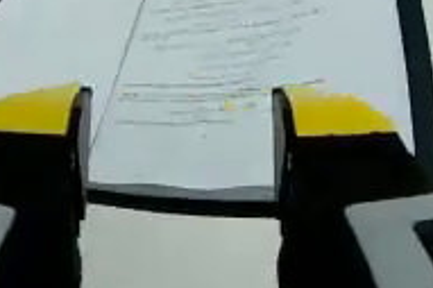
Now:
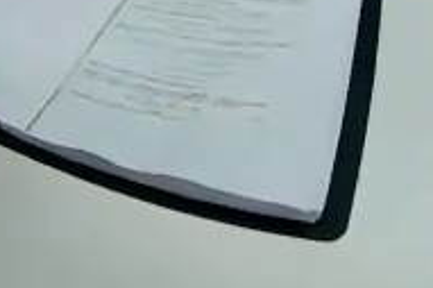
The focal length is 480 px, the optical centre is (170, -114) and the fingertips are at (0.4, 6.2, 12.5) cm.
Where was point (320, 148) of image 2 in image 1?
[393, 110]
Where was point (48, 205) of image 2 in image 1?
[127, 248]
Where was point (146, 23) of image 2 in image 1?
[170, 27]
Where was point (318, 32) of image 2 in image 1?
out of view
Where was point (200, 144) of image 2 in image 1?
[264, 141]
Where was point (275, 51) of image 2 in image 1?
[312, 18]
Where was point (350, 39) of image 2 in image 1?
out of view
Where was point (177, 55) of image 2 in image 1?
[213, 52]
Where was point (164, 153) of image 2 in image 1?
[229, 161]
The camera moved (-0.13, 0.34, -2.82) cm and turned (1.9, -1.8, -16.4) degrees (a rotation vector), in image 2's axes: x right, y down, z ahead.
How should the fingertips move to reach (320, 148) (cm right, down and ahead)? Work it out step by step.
Same point in image 1: (393, 110)
Lens distortion: too large to triangulate
Depth by eye ≈ 23.0 cm
Right of the camera ≈ 8.4 cm
Down from the camera ≈ 14.6 cm
From the fingertips = (right, down, depth) − fingertips = (8.4, 14.6, 23.0) − (0.4, 6.2, 12.5) = (8.0, 8.4, 10.5) cm
Between the fingers? no
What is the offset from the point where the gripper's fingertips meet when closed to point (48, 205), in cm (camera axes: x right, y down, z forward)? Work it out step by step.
Same point in image 1: (127, 248)
Lens distortion: too large to triangulate
Depth by eye ≈ 22.7 cm
Right of the camera ≈ -7.1 cm
Down from the camera ≈ 18.5 cm
From the fingertips = (right, down, depth) − fingertips = (-7.1, 18.5, 22.7) − (0.4, 6.2, 12.5) = (-7.5, 12.3, 10.2) cm
Between the fingers? no
